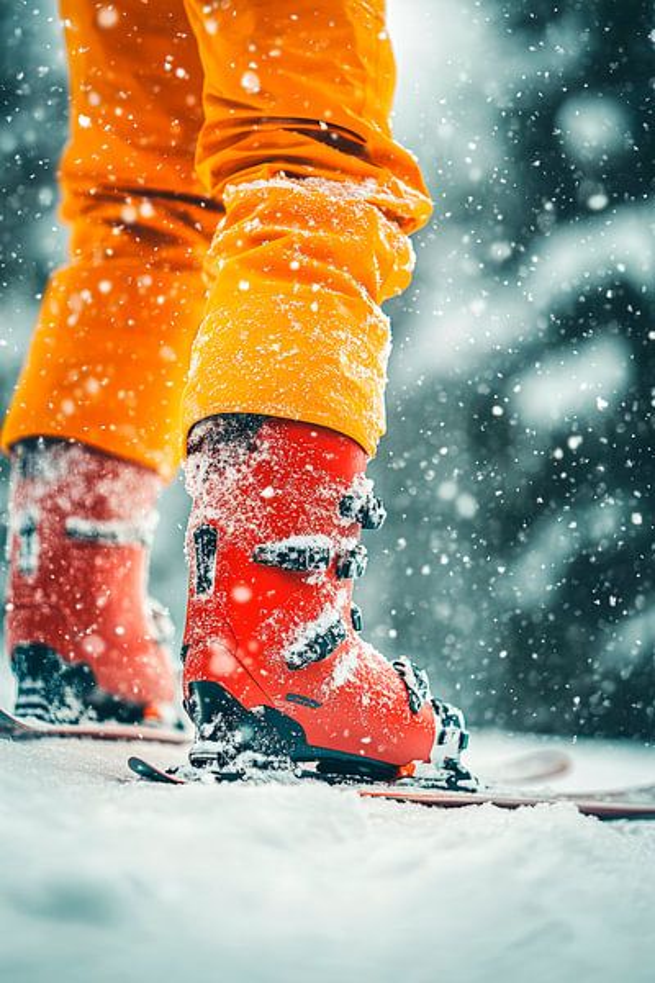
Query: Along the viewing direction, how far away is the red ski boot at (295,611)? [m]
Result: Roughly 1.19 meters
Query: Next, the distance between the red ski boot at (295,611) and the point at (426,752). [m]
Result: Roughly 0.21 meters
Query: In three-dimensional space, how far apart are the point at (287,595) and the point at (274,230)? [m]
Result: Roughly 0.36 meters
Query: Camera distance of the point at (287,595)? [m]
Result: Roughly 1.19 meters
